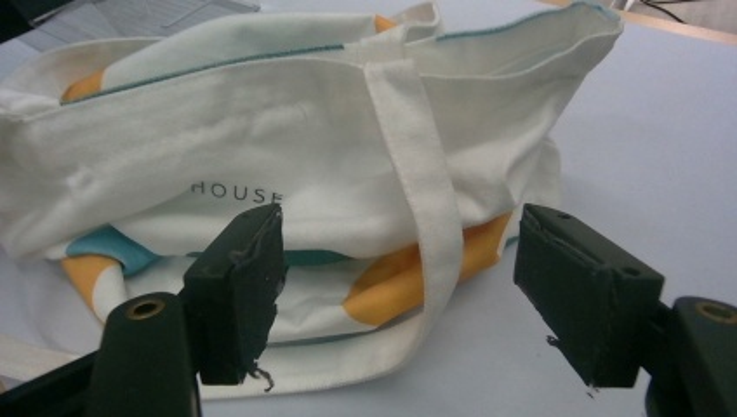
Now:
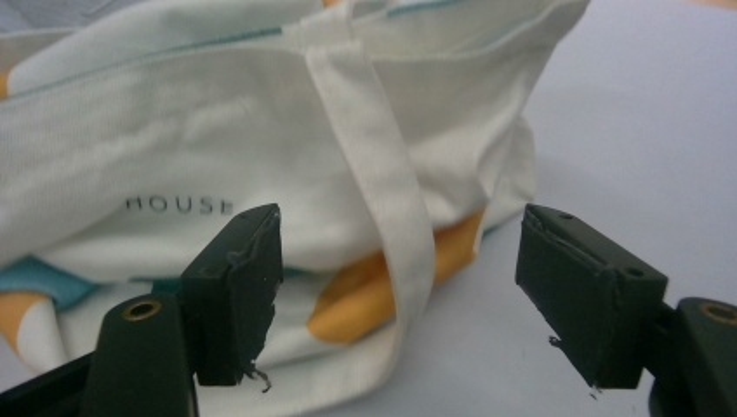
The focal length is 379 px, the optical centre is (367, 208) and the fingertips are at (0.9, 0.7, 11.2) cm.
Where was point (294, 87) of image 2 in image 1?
[350, 96]
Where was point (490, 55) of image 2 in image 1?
[523, 78]
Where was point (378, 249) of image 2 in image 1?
[414, 240]
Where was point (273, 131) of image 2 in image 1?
[327, 133]
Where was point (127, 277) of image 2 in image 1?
[186, 252]
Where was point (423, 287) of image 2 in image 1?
[450, 276]
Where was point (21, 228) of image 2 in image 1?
[107, 200]
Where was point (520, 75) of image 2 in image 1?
[551, 99]
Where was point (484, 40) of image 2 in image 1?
[519, 66]
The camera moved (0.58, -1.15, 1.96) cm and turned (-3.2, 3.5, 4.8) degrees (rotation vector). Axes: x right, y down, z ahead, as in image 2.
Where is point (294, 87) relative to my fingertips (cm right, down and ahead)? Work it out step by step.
Same point in image 1: (350, 96)
Lens distortion: small
With the camera's turn undone = (350, 96) rotated by (3.2, -3.5, -4.8) degrees = (316, 75)
Shift in x = 316 - 294 = 22 px
Pixels from centre = 316 - 367 = -51 px
Depth = (focal length × move right - pixels from centre × move ahead) / shift = (379 × 0.58 - (-51) × 1.96) / 22 = (219.82 - (-99.96)) / 22 = 319.78 / 22 = 14.5 cm
Right of the camera = (x - centre x) × depth / focal length = (294 - 367) × 14.5 / 379 = -2.8 cm
Down from the camera = (y - centre y) × depth / focal length = (87 - 208) × 14.5 / 379 = -4.6 cm
From the fingertips = (right, down, depth) - fingertips = (-2.8, -4.6, 14.5) - (0.9, 0.7, 11.2) = (-3.7, -5.3, 3.3) cm
Would the fingertips close on that exact spot? no
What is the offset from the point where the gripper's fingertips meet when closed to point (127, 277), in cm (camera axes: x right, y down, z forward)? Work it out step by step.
Same point in image 1: (186, 252)
Lens distortion: small
With the camera's turn undone = (186, 252) rotated by (3.2, -3.5, -4.8) degrees = (162, 248)
Shift in x = 162 - 127 = 35 px
Pixels from centre = 162 - 367 = -205 px
Depth = (focal length × move right - pixels from centre × move ahead) / shift = (379 × 0.58 - (-205) × 1.96) / 35 = (219.82 - (-401.8)) / 35 = 621.62 / 35 = 17.8 cm
Right of the camera = (x - centre x) × depth / focal length = (127 - 367) × 17.8 / 379 = -11.3 cm
Down from the camera = (y - centre y) × depth / focal length = (277 - 208) × 17.8 / 379 = 3.2 cm
From the fingertips = (right, down, depth) - fingertips = (-11.3, 3.2, 17.8) - (0.9, 0.7, 11.2) = (-12.2, 2.5, 6.6) cm
Would the fingertips close on that exact spot? no
